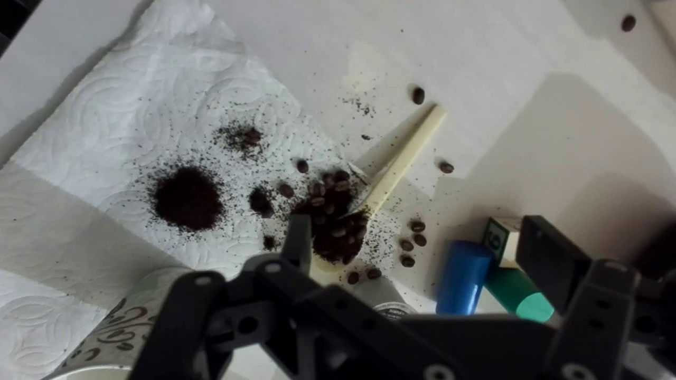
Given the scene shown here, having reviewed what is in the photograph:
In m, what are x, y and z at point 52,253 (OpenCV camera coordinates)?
(-0.196, 0.042, 0.263)

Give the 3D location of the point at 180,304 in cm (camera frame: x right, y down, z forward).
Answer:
(-4.1, 2.9, 9.8)

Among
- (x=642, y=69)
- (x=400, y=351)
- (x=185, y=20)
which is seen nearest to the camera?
(x=400, y=351)

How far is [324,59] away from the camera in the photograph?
25.1cm

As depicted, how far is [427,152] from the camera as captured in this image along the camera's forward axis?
0.282 metres

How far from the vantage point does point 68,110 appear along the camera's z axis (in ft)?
0.775

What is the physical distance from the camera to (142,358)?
0.081 meters

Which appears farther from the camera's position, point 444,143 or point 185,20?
point 444,143

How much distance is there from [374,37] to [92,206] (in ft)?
0.710

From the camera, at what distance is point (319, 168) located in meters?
0.272

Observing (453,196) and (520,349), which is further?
(453,196)

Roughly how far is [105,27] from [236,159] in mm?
106

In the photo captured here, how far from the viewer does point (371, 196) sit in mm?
275

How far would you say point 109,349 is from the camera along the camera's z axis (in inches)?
6.97

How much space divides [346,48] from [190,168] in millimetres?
130

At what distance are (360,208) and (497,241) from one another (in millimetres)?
107

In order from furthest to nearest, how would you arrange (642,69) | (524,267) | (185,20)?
(642,69)
(185,20)
(524,267)

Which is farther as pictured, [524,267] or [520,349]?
[524,267]

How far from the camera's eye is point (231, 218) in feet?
0.901

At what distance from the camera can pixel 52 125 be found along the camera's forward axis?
0.237 meters

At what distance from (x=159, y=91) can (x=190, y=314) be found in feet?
0.627

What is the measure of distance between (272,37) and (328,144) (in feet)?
0.251

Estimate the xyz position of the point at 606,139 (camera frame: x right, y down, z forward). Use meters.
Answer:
(0.204, -0.041, 0.300)
